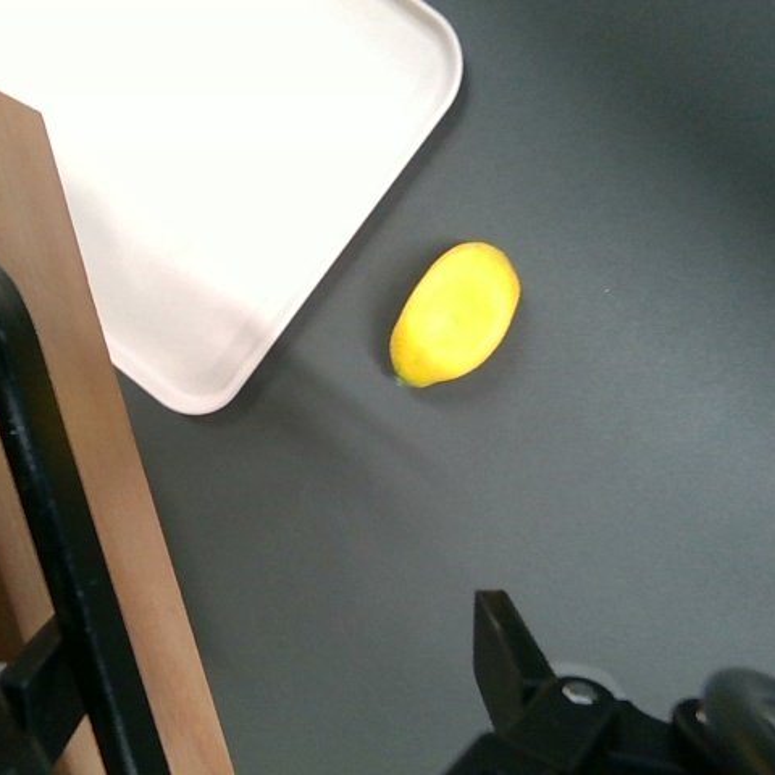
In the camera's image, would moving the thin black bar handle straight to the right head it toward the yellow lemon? Yes.
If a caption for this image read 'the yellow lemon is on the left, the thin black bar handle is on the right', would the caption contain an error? Yes.
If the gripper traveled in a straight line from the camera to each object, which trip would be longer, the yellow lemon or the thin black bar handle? The yellow lemon.
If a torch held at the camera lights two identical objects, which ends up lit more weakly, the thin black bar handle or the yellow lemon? The yellow lemon.
